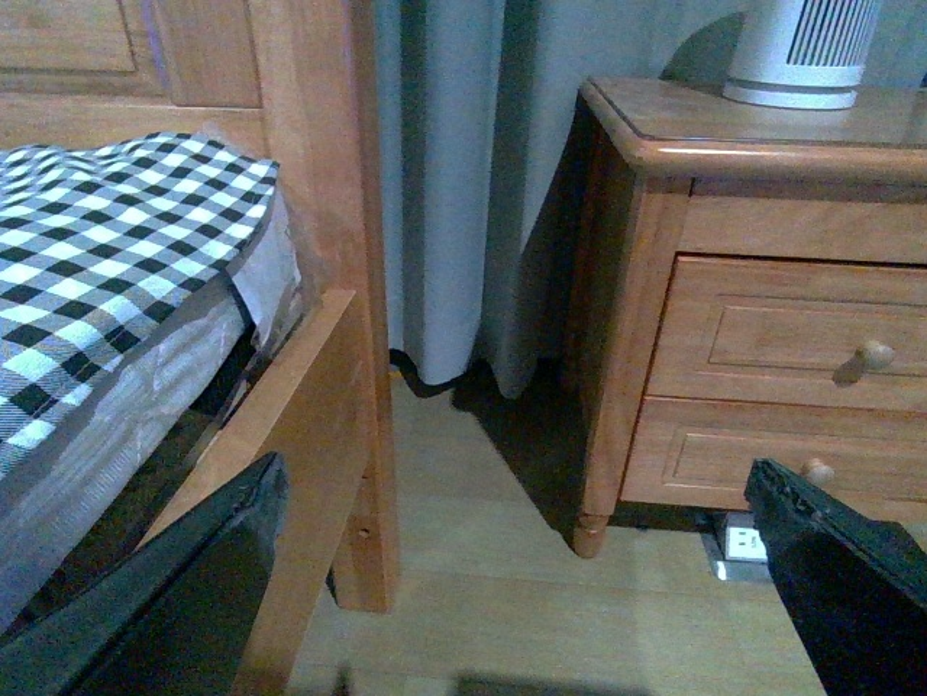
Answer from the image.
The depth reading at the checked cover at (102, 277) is 235 mm.
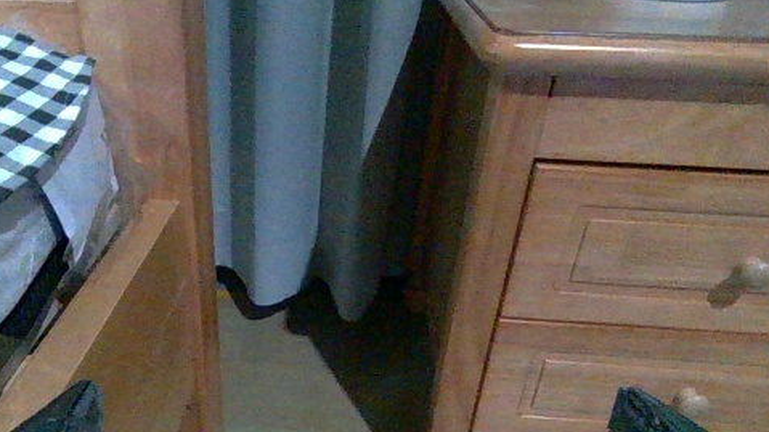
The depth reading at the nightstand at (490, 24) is 432 mm.
